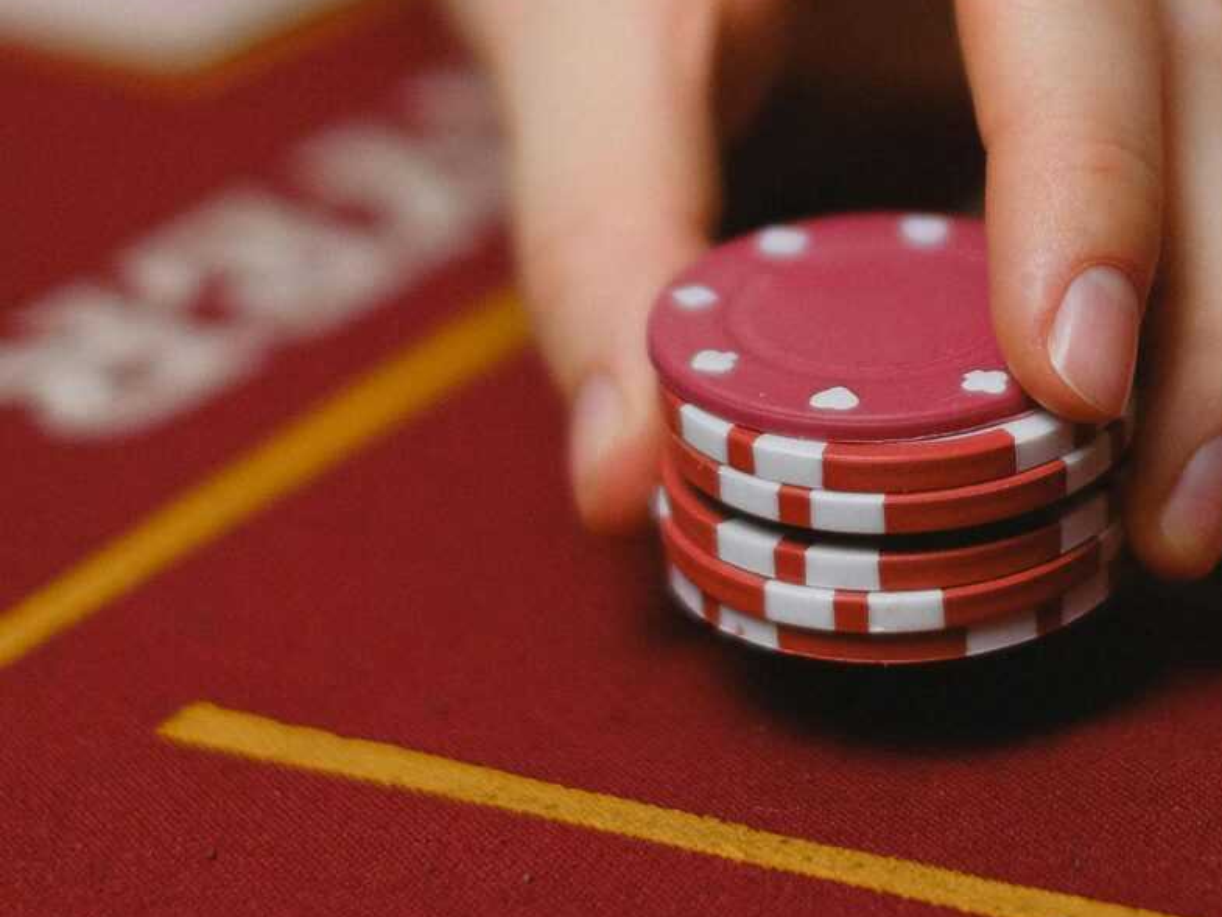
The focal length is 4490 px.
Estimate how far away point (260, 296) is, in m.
0.467
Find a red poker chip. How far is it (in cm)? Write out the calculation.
Location: (883, 606)
Endpoints: (673, 567), (1082, 581)
Size in the image = √((1082 − 673)² + (581 − 567)²) = 409 px
Real size ≈ 3.4 cm
Depth = focal length × real size ÷ size in the image = 4490 × 3.4 ÷ 409 = 37.3 cm
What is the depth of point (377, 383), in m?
0.449
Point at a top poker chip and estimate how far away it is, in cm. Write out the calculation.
Location: (838, 327)
Endpoints: (648, 332), (992, 332)
Size in the image = 992 − 648 = 344 px
Real size ≈ 3.0 cm
Depth = focal length × real size ÷ size in the image = 4490 × 3.0 ÷ 344 = 39.2 cm
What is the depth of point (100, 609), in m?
0.409
